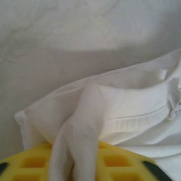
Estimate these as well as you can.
Depth aside, aligning with the t-shirt near (83, 113) needs a move of 0 cm to the right and 2 cm up.
